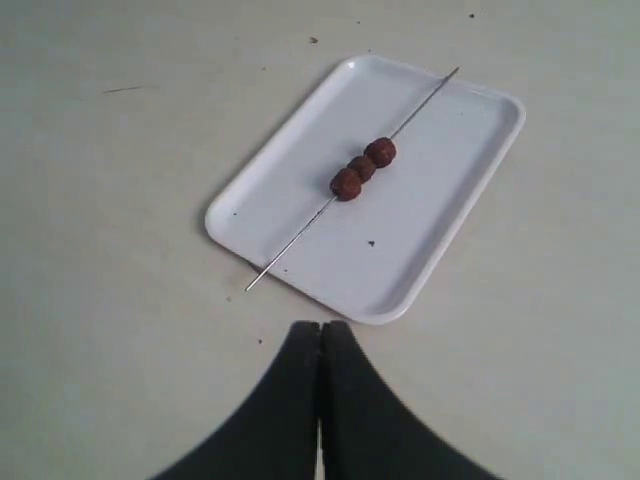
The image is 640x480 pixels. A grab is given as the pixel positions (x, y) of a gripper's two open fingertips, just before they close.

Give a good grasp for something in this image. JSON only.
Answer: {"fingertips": [[326, 167], [373, 208]]}

